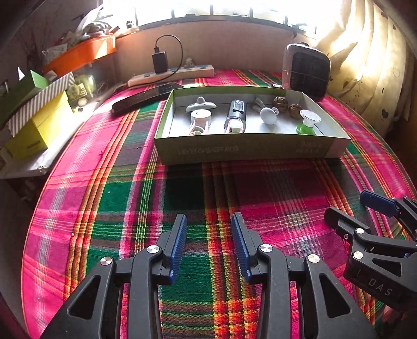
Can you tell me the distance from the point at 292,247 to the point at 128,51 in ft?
2.339

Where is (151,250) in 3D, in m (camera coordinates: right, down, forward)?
(-0.030, 0.039, 0.075)

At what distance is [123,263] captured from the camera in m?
0.067

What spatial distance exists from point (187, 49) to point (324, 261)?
647 mm

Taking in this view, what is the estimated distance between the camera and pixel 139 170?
6.54 inches

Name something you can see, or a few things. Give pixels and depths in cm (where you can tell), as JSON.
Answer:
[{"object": "shallow green box", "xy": [250, 150], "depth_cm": 15.6}, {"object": "white round container", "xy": [200, 116], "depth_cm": 19.5}, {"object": "power strip", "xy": [191, 73], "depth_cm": 37.7}, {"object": "dark remote", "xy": [146, 98], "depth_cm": 27.8}, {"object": "orange tray", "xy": [81, 54]}, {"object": "green-and-white spool", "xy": [309, 121], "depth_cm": 17.6}]

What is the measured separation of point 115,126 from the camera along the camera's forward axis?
0.237 m

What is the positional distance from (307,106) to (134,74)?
598mm

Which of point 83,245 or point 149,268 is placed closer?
point 149,268

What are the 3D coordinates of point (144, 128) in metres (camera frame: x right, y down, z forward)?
(-0.098, -0.075, 0.223)

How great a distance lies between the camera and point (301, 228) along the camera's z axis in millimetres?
117

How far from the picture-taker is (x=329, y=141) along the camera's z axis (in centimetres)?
14.6

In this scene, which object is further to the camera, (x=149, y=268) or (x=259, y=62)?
(x=259, y=62)

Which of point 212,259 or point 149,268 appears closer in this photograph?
point 149,268

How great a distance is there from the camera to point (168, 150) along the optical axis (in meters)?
0.153

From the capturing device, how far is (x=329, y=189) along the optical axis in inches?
5.53

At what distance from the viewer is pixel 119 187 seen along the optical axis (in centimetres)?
15.3

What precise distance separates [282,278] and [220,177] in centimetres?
11.3
